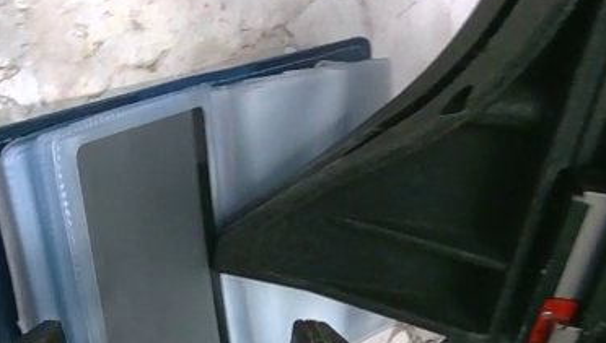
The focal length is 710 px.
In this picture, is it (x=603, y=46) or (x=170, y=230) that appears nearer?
(x=603, y=46)

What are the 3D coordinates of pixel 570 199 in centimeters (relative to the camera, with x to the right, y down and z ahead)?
(6.0, 0.7, 16.8)

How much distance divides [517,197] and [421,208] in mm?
23

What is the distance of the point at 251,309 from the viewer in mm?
218

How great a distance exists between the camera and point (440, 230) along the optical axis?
0.621 ft

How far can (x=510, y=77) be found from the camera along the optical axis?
0.167m

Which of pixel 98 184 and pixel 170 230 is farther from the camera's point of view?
pixel 170 230

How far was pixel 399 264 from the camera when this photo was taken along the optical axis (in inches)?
7.64

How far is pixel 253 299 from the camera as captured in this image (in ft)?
0.717

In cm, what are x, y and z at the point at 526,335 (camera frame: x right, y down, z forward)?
(5.6, 4.2, 18.2)

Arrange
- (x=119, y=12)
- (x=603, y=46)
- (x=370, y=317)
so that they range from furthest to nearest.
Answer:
1. (x=370, y=317)
2. (x=119, y=12)
3. (x=603, y=46)

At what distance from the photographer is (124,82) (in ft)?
0.608

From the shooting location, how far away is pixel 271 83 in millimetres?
215

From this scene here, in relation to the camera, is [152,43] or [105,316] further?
[152,43]

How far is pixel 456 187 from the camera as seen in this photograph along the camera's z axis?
184mm

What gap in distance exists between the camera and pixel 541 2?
16.7cm

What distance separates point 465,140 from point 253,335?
0.091 metres

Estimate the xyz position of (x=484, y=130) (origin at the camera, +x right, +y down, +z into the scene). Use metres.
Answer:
(0.043, -0.009, 0.178)

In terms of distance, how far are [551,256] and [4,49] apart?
0.136 m

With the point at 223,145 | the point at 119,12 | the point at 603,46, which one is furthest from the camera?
the point at 223,145

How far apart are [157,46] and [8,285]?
7.7cm

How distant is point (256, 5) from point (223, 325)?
0.099 m

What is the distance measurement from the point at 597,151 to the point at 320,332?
0.081 metres
